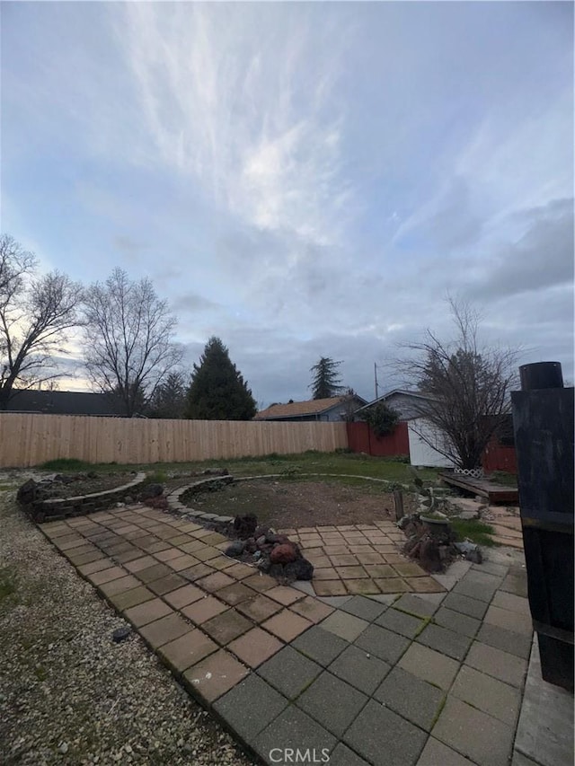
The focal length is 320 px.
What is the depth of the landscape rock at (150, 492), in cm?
495.3
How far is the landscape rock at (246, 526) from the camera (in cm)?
333.4
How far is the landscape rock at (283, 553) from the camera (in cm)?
255.7
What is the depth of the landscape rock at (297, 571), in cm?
246.7
